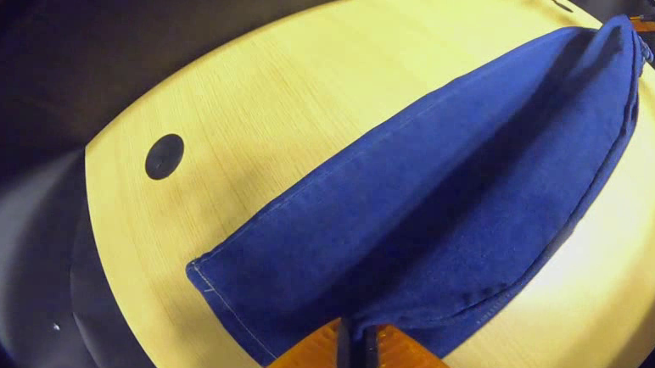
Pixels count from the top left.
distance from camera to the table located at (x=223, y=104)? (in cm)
It's 28.4 cm away.
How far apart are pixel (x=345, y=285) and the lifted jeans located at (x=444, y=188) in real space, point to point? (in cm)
Approximately 11.8 cm.
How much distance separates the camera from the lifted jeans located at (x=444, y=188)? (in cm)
The lifted jeans located at (x=444, y=188) sits about 20.6 cm away.
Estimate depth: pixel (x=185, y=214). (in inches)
9.7 in, roughly.
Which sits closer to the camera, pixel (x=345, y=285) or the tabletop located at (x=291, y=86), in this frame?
I'd say pixel (x=345, y=285).
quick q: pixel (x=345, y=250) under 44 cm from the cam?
yes
